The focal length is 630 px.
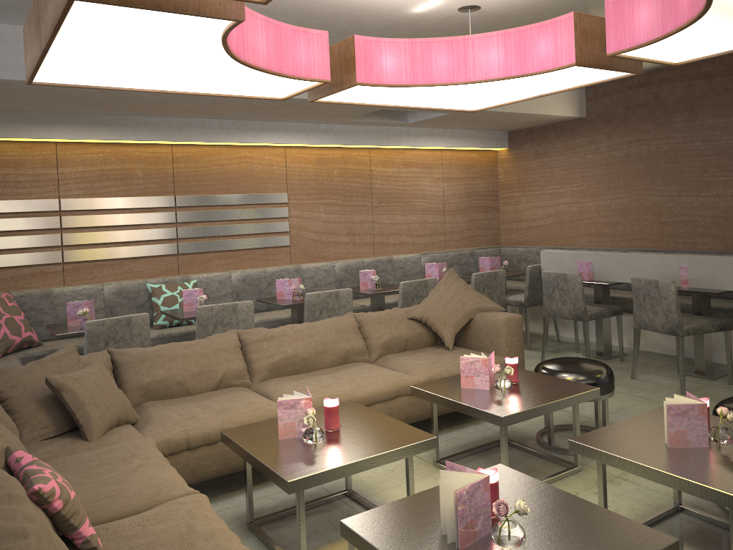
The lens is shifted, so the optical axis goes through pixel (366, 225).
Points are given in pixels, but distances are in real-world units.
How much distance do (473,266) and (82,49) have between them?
5.52 meters

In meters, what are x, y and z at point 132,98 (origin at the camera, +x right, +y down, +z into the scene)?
(-1.62, -0.88, 4.39)

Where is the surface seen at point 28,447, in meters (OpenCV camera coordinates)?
(-1.41, 0.93, 2.65)

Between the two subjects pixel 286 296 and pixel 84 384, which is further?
pixel 286 296

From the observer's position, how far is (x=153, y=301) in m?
5.11

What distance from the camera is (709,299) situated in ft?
15.3

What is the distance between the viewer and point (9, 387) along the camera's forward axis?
2738mm

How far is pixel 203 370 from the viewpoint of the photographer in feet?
11.0

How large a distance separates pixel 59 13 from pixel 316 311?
3082mm

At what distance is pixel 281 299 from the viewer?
502 centimetres

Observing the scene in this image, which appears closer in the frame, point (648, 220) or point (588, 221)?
point (648, 220)

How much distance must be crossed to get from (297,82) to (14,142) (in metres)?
3.08

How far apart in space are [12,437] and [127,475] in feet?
1.36

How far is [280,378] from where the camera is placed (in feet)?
11.7

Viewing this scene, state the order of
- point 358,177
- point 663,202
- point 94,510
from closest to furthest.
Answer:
point 94,510 < point 663,202 < point 358,177

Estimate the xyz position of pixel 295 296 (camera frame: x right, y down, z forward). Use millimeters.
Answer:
(-551, 554, 4943)

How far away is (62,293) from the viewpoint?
15.8 ft

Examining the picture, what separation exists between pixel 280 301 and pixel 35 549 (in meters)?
3.55

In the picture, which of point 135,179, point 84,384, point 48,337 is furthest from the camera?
point 135,179

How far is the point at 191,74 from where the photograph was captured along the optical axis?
2565 mm

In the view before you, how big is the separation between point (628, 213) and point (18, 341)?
5.31m

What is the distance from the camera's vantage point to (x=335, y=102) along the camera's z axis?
3.33 metres

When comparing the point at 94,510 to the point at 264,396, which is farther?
the point at 264,396
